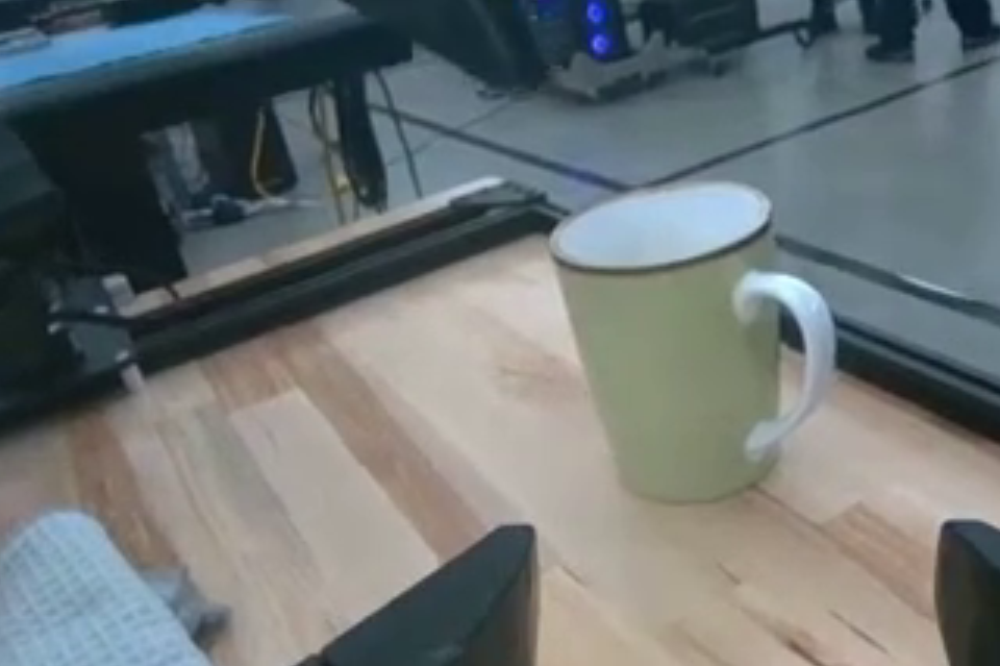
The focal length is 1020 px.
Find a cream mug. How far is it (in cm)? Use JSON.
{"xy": [676, 295], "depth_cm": 38.9}
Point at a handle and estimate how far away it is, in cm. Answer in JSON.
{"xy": [767, 286], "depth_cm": 39.3}
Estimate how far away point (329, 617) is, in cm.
42.1
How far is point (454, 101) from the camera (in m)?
4.919
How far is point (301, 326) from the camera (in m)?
0.704
